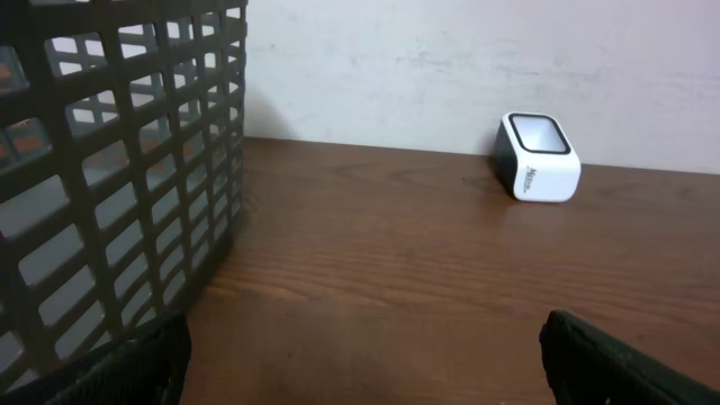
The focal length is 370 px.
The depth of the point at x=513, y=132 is 50 cm.
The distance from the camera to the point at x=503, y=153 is 53 cm.
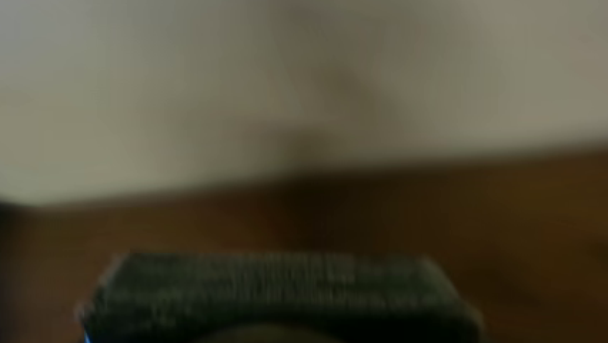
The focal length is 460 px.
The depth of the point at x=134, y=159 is 27 cm.
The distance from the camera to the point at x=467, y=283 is 28 cm.
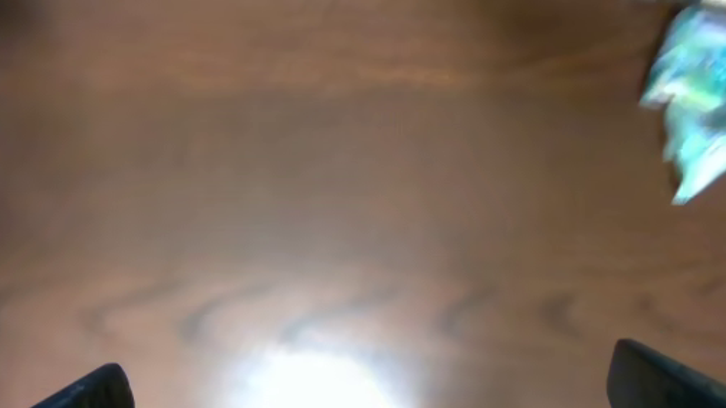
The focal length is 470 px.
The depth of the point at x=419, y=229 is 42 cm.
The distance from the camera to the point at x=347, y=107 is 43 cm.
